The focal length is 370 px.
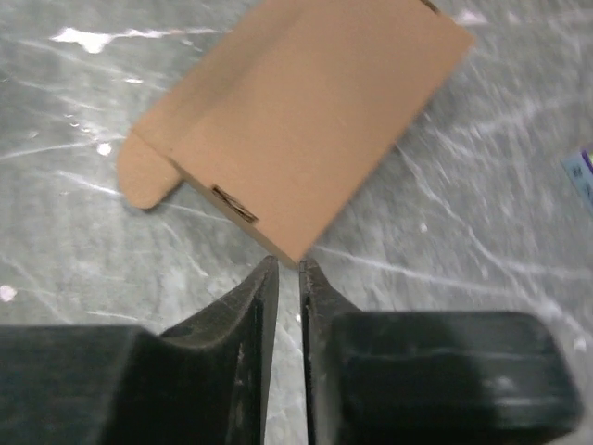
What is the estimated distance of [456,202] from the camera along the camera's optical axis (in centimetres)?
26.5

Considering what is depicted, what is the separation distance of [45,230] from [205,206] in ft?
0.33

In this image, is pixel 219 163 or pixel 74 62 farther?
pixel 74 62

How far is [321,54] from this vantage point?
21.4 cm

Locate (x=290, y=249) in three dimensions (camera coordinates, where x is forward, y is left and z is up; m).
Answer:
(0.194, 0.007, -0.016)

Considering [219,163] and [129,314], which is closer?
[219,163]

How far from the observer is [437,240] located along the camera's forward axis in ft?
0.85

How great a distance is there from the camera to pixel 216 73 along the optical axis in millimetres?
255

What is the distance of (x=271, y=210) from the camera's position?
0.20 metres

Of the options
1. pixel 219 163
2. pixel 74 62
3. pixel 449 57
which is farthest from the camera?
pixel 74 62

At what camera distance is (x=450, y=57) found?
0.734 feet

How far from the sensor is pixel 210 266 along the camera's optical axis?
0.24 m

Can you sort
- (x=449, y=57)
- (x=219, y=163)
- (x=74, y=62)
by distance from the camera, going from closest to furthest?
(x=219, y=163) → (x=449, y=57) → (x=74, y=62)

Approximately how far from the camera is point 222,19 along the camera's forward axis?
0.877ft

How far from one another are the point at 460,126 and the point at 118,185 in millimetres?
250

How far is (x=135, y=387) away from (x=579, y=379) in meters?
0.32

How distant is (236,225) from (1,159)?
15.8cm

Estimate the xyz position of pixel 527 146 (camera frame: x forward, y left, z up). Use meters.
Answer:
(0.279, -0.173, 0.056)

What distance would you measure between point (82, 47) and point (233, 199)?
0.17 meters

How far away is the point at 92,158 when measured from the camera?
24.1 centimetres

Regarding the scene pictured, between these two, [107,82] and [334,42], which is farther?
[107,82]

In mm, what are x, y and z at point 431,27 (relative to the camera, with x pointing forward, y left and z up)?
(225, -80, 120)

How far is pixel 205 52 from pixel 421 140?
0.559 feet
